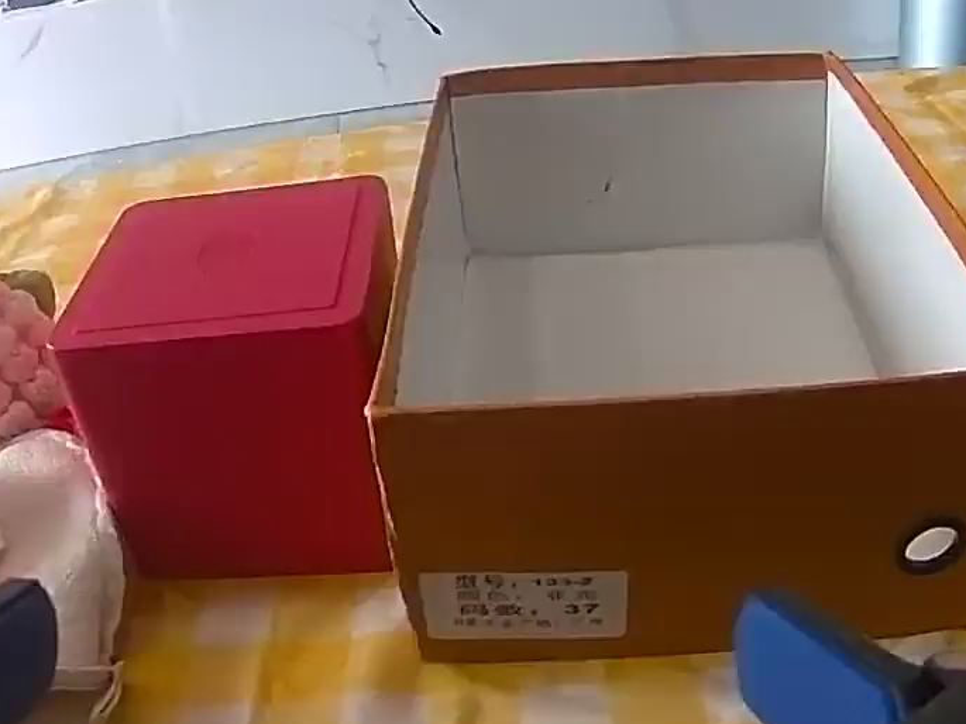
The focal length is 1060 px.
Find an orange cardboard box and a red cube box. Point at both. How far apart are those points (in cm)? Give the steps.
Orange cardboard box: at (700, 506), depth: about 30.8 cm
Red cube box: at (234, 407), depth: about 36.7 cm
Difference in the image plane: about 15.0 cm
Depth difference = 36.7 - 30.8 = 5.9 cm
Distance = sqrt(difference in the image plane^2 + depth difference^2) = sqrt(15.0^2 + 5.9^2) = 16.1 cm
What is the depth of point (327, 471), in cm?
38.0
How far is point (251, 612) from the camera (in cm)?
39.7
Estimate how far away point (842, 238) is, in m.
0.522
